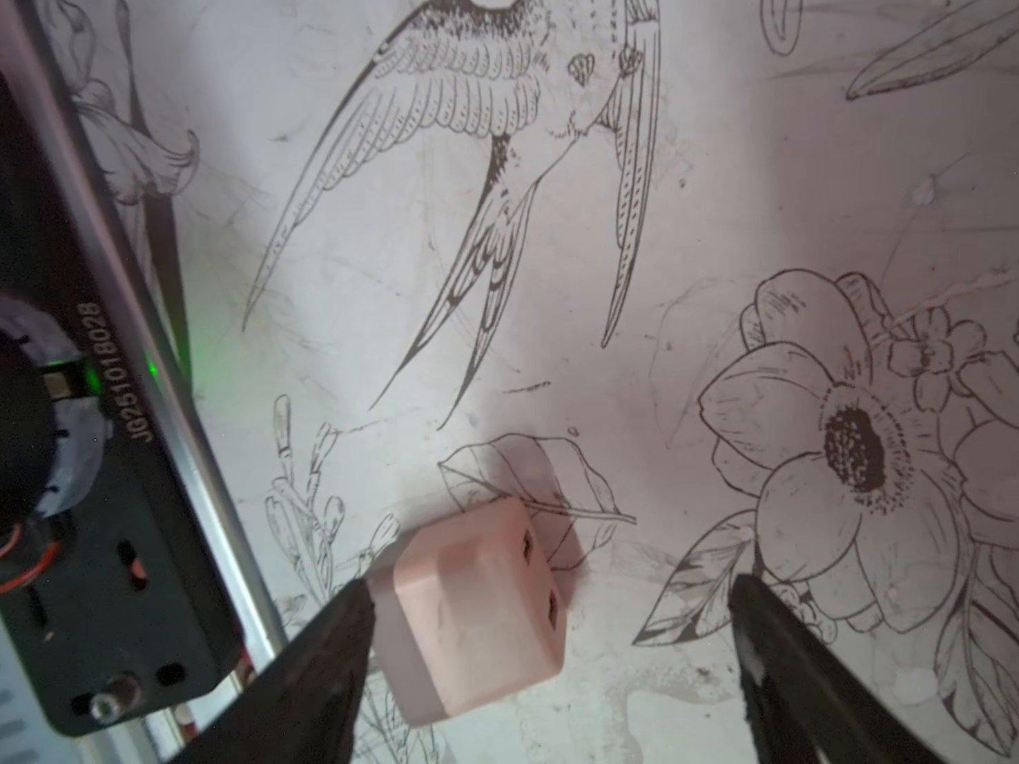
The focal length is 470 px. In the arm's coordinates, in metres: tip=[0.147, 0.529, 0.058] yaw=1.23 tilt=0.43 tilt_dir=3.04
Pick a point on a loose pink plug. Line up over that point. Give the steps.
Loose pink plug: at (475, 625)
Going straight down, the gripper lands at: (572, 517)
Gap right in the picture ≈ -0.022 m
Gap up in the picture ≈ -0.016 m
Picture right, in the arm's axes = (cos(yaw), sin(yaw)) = (cos(1.23), sin(1.23)) = (0.334, 0.942)
Picture up, in the arm's axes = (-sin(yaw), cos(yaw)) = (-0.942, 0.334)
Move = gap right × picture right + gap up × picture up = -0.022 × (0.334, 0.942) + (-0.016) × (-0.942, 0.334) = (0.008, -0.026) m
Target = tip + move = (0.147, 0.529) + (0.008, -0.026) = (0.155, 0.503) m
Length of the move = √(0.008² + (-0.026)²) = 0.027 m
Lined up before moving (within 0.02 m)? 0.027 ≥ 0.02, so no
